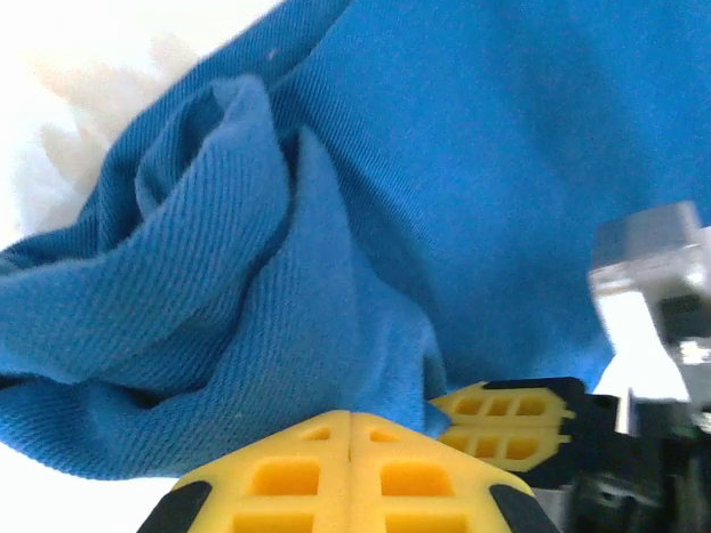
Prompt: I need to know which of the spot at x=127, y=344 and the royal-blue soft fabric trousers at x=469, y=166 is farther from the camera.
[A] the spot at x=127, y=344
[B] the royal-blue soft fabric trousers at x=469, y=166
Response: [B] the royal-blue soft fabric trousers at x=469, y=166

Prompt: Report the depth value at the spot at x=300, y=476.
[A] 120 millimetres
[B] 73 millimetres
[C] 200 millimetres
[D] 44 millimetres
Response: [B] 73 millimetres

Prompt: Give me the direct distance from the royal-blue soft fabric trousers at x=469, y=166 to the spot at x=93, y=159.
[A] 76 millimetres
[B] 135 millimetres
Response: [B] 135 millimetres

